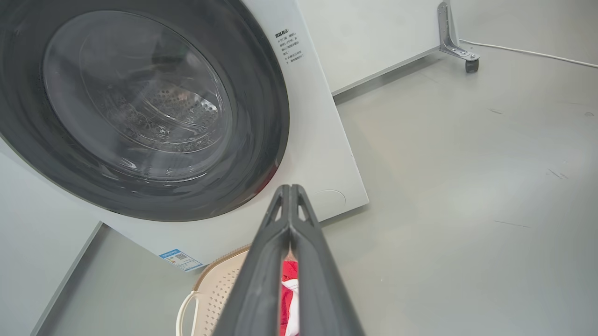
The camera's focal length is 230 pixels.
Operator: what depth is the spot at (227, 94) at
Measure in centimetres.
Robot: Roughly 40.4 cm
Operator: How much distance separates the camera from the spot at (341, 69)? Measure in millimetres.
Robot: Roughly 959 mm
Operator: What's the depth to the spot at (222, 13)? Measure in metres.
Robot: Roughly 0.318 m
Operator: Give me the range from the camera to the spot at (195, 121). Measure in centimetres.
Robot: Roughly 46.6 cm
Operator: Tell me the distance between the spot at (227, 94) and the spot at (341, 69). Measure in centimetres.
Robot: Roughly 70.9 cm
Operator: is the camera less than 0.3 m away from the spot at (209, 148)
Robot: No
